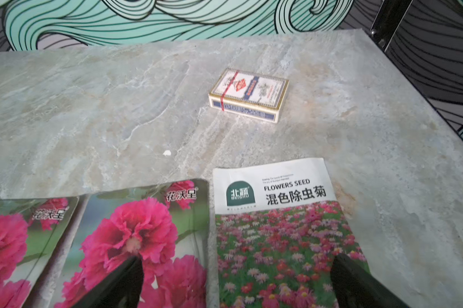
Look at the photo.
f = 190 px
How far is it, along the gripper's heading, from the fingertips to the red-pink field packet at (x=279, y=238)? I need it in cm. Digits only. -> 5.1
Is the red-pink field packet at (x=279, y=238) right of the gripper or left of it? -> right
